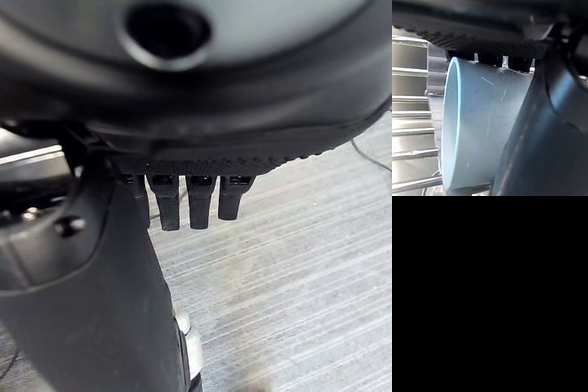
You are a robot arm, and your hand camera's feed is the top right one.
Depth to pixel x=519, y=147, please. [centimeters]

6.0 cm

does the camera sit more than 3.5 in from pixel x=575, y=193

no

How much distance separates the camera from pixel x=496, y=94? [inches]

3.8 in

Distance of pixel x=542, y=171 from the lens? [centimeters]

5.9 cm

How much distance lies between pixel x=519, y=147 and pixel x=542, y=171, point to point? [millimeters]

10 mm

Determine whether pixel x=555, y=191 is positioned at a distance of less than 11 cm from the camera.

yes

